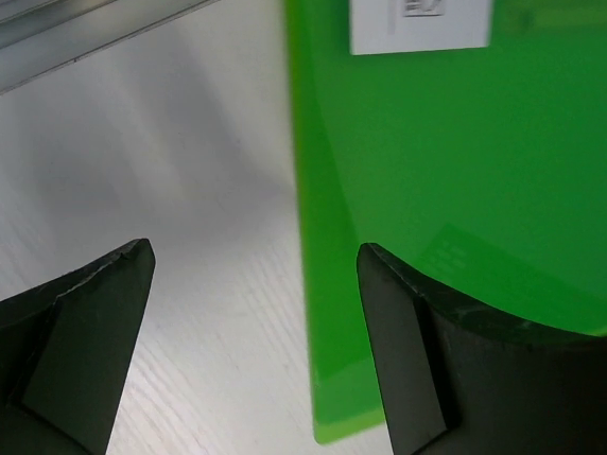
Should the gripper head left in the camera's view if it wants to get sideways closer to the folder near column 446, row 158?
no

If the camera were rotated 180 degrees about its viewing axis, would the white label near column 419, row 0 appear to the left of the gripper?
yes

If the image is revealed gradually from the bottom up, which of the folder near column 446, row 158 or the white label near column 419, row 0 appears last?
the white label

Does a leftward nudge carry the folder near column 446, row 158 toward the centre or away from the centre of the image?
toward the centre

